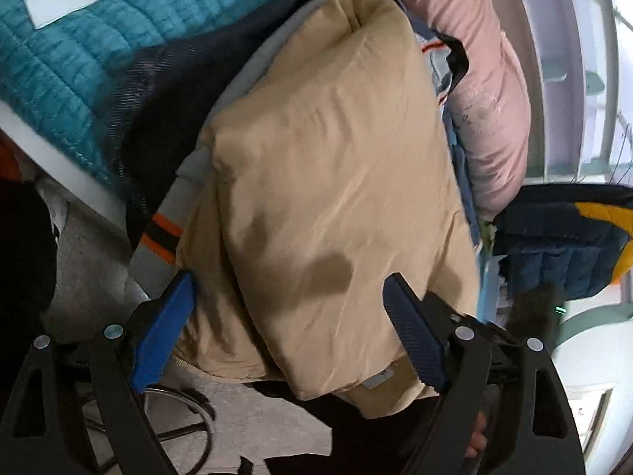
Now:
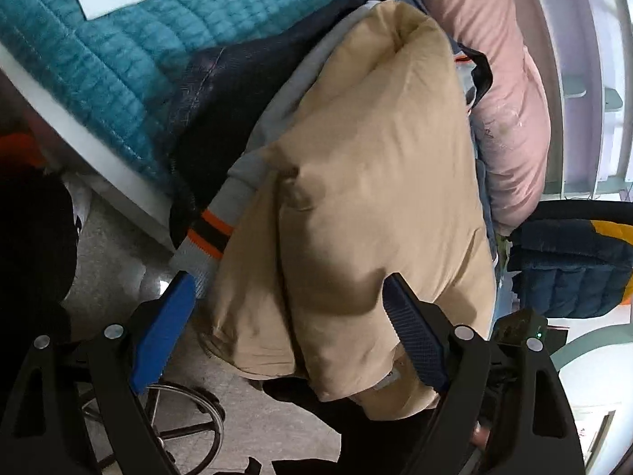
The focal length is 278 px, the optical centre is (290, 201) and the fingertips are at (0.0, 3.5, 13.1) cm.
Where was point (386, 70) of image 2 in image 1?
[336, 49]
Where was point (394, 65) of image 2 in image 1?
[346, 44]
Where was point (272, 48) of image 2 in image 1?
[218, 40]
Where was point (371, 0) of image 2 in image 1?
out of view
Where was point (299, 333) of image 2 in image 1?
[262, 332]
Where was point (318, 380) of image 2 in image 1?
[290, 380]
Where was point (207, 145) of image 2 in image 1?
[152, 146]
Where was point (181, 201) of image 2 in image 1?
[133, 205]
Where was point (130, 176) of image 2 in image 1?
[85, 182]
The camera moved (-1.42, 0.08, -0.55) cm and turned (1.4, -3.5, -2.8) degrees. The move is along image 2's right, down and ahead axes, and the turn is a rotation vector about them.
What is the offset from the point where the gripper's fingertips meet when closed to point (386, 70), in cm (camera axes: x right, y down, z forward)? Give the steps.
In image 1: (336, 49)
Lens distortion: too large to triangulate
Estimated depth ≈ 11.8 cm
Right of the camera ≈ 4.6 cm
Down from the camera ≈ -6.4 cm
Offset = (right, down, depth) - fingertips = (4.6, -6.4, 11.8) - (0.0, 3.5, 13.1) = (4.6, -9.9, -1.3) cm
Between the fingers? no
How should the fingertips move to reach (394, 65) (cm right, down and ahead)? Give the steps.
In image 1: (346, 44)
Lens distortion: too large to triangulate
Estimated depth ≈ 12.0 cm
Right of the camera ≈ 5.2 cm
Down from the camera ≈ -6.8 cm
Offset = (right, down, depth) - fingertips = (5.2, -6.8, 12.0) - (0.0, 3.5, 13.1) = (5.2, -10.3, -1.1) cm
Between the fingers? no
